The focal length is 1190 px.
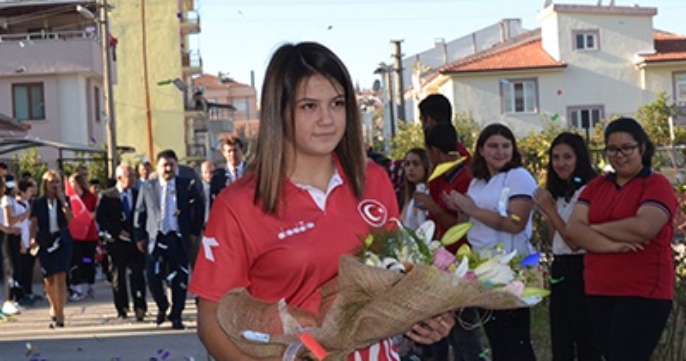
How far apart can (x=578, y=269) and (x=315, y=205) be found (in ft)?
12.1

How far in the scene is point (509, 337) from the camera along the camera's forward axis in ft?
24.5

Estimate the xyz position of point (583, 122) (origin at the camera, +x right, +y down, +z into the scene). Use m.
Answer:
(11.88, -2.84, 59.01)

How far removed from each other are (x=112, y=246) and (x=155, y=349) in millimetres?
3150

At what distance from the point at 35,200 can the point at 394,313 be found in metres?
13.8

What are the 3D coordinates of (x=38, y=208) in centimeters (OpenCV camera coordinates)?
(-406, 38, 1590)

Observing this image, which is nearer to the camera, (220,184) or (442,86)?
(220,184)

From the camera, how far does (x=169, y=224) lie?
13.9 metres

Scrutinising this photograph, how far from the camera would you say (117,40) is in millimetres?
65791

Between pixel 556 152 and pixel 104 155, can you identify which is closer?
pixel 556 152

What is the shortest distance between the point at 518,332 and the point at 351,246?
404 cm

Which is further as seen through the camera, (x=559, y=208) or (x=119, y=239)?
(x=119, y=239)

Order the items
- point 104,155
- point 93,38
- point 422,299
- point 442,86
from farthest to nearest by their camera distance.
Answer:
1. point 442,86
2. point 93,38
3. point 104,155
4. point 422,299

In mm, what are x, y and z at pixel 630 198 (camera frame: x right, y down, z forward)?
(1524, 96, 6345)

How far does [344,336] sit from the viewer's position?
3.31 meters

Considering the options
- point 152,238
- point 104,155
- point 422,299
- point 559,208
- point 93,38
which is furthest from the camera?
point 93,38

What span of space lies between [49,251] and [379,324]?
12019mm

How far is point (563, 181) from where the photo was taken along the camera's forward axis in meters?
7.38

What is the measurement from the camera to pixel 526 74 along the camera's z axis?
60665 millimetres

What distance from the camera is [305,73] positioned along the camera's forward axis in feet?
11.9

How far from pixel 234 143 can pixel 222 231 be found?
36.7 ft

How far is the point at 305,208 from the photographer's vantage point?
365cm

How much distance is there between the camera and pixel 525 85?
6091 centimetres
